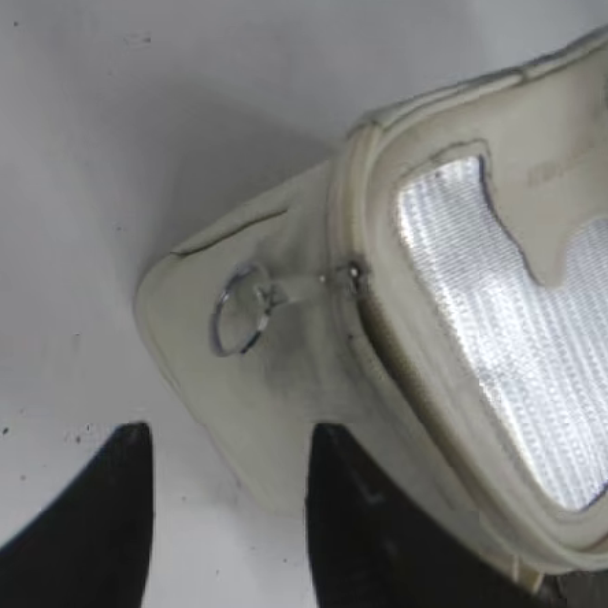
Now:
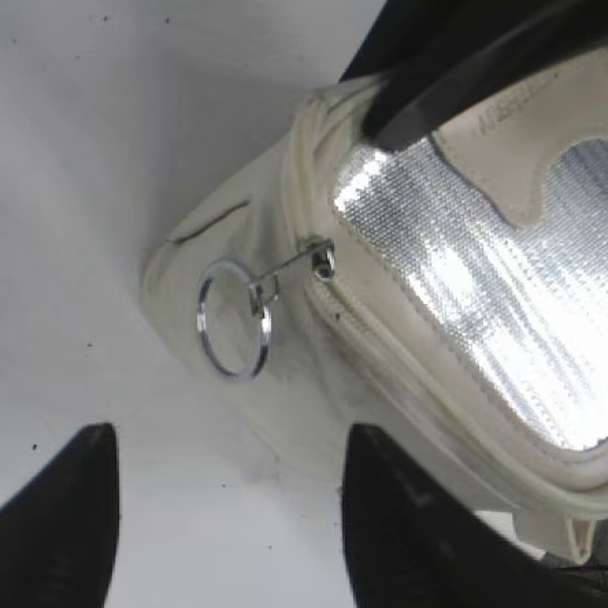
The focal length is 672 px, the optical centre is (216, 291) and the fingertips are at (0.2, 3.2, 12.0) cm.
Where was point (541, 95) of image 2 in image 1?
[579, 165]
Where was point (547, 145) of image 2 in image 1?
[576, 215]
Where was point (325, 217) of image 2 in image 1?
[371, 232]
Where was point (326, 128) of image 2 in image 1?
[385, 147]
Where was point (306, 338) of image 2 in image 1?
[311, 355]
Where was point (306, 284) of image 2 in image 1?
[333, 299]
